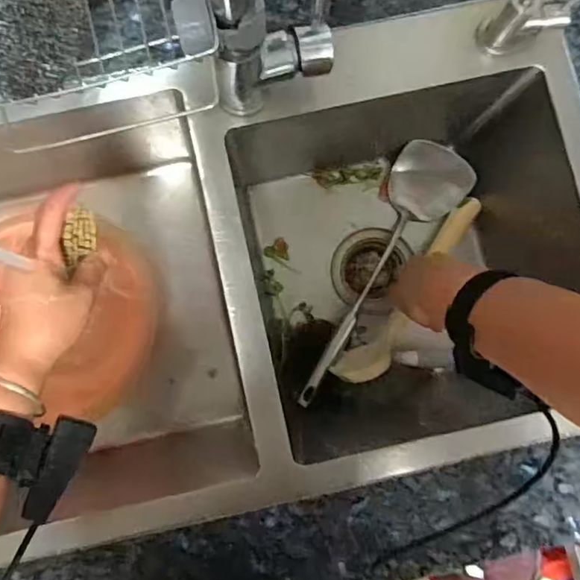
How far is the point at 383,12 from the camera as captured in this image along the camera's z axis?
0.507m

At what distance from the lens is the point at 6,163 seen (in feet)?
2.246

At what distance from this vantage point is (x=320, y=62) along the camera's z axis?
1.458ft

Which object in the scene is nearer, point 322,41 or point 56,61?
point 56,61

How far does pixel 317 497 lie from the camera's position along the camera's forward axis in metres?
0.493

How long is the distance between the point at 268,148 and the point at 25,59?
35.6 cm

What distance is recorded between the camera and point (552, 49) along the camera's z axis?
1.677 feet

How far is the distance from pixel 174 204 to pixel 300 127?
19.3 centimetres

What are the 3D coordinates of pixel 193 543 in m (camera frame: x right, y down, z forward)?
(-0.085, 0.216, 0.488)

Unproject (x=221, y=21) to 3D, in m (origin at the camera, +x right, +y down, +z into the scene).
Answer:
(-0.047, -0.180, 0.347)

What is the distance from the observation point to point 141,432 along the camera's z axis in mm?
722

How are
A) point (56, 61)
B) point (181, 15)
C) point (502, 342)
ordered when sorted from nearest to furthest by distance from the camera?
point (181, 15) < point (56, 61) < point (502, 342)

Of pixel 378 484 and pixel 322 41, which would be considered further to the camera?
pixel 378 484

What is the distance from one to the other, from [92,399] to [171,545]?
0.168 metres

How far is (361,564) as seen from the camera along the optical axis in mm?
489

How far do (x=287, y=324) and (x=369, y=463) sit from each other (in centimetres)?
23.5

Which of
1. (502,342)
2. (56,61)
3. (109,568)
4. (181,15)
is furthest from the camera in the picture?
(109,568)

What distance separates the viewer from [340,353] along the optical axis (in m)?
0.663

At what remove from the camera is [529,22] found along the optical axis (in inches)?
18.88

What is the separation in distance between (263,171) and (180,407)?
331 mm

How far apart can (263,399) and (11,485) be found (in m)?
0.210

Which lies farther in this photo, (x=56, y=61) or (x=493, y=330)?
(x=493, y=330)

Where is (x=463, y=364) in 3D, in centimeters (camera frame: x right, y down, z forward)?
(15.5, 6.5, 51.2)
